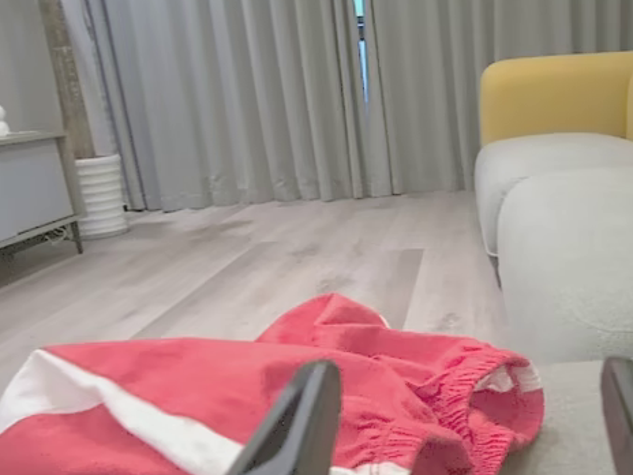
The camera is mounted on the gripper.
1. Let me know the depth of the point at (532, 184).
Maybe 145 centimeters.
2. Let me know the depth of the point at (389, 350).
Maybe 38 centimeters.
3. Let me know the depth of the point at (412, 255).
Maybe 237 centimeters.
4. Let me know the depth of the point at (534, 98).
Maybe 275 centimeters.
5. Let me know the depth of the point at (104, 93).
Maybe 404 centimeters.
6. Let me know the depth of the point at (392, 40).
Maybe 368 centimeters.
